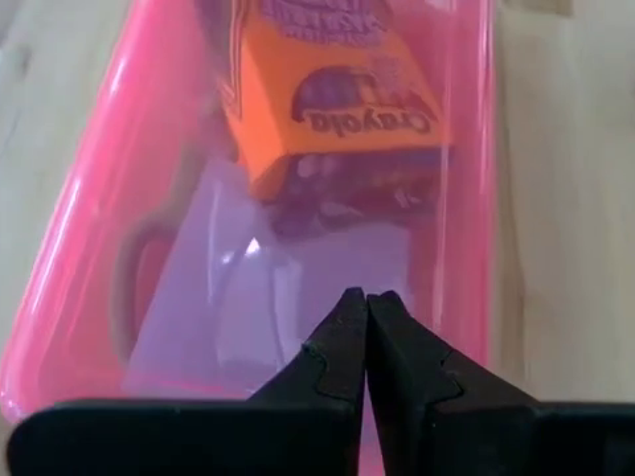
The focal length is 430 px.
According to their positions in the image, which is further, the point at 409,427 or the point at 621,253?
the point at 621,253

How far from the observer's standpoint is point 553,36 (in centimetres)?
18.4

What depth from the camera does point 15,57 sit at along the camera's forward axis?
0.166 meters

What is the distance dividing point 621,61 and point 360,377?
0.200 meters

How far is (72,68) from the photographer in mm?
166

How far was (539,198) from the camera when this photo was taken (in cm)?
16.2

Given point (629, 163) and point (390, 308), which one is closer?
point (390, 308)

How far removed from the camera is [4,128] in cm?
15.8

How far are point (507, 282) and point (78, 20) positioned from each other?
193mm

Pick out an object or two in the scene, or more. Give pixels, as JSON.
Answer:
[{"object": "looped handle", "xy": [132, 283]}, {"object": "Crayola crayon box", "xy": [330, 106]}]

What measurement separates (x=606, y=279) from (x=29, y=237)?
20.6 cm

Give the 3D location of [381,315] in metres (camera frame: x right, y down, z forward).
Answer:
(0.014, 0.016, 0.090)

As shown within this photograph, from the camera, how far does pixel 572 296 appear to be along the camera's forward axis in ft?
0.500

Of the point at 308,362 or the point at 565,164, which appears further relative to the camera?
the point at 565,164

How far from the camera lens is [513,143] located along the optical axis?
168 millimetres

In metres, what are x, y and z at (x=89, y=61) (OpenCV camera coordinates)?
(-0.088, -0.068, 0.168)

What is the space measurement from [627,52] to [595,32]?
16mm

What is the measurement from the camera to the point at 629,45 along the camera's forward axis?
186mm
